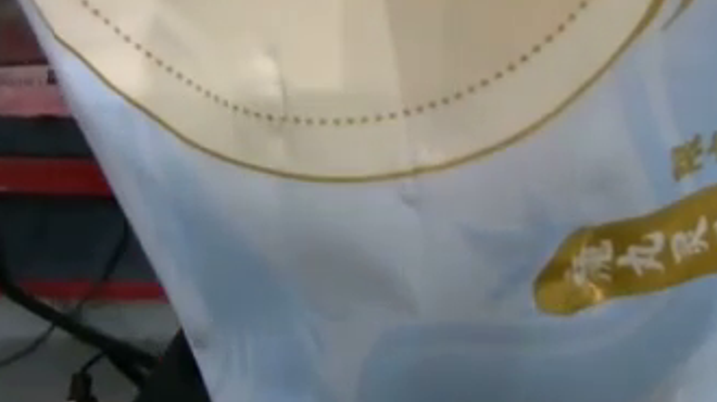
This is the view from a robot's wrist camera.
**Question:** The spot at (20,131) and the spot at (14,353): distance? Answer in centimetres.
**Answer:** Approximately 54.5cm.

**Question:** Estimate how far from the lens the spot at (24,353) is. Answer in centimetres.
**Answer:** Approximately 117.3cm.

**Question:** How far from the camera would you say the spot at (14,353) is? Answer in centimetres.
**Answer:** Approximately 117.4cm.

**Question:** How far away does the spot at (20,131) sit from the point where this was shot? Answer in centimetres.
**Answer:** Approximately 76.8cm.

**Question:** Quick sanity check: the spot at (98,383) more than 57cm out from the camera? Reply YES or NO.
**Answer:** YES.

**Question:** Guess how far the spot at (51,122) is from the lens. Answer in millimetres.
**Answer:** Approximately 766mm.

